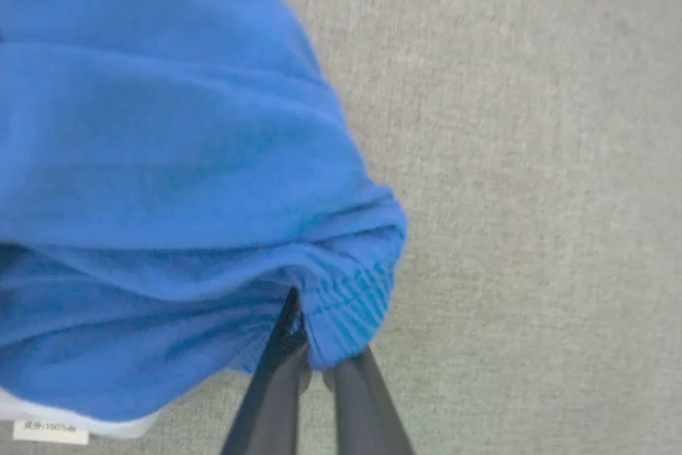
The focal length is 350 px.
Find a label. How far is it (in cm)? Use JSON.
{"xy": [51, 432], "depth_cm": 12.3}
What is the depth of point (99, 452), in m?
0.124
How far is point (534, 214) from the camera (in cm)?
15.0
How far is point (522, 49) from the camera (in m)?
0.165
